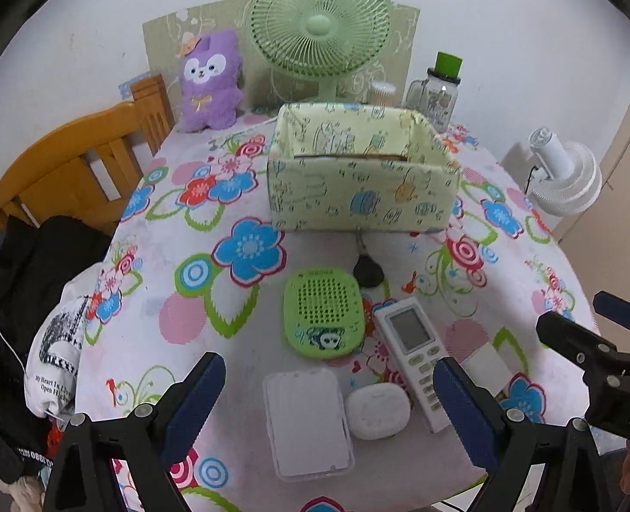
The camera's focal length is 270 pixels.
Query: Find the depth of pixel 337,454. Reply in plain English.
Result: Relative to the camera, pixel 337,454 sits at a depth of 5.8 in.
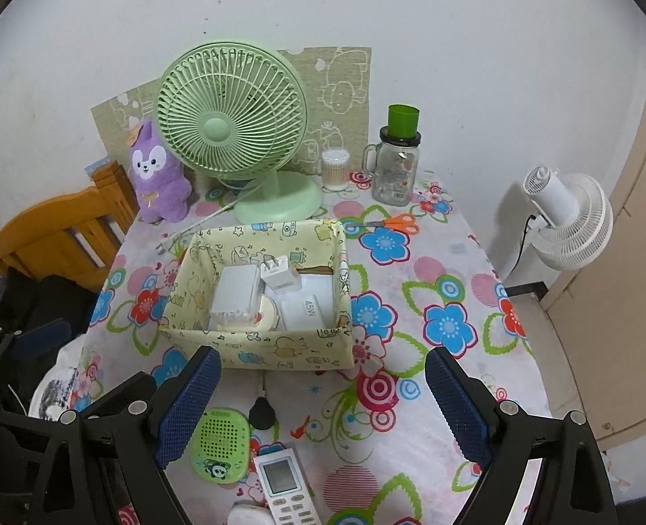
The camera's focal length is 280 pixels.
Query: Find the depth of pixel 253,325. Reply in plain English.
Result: Relative to the camera, pixel 253,325 sits at a depth of 12.8 in.
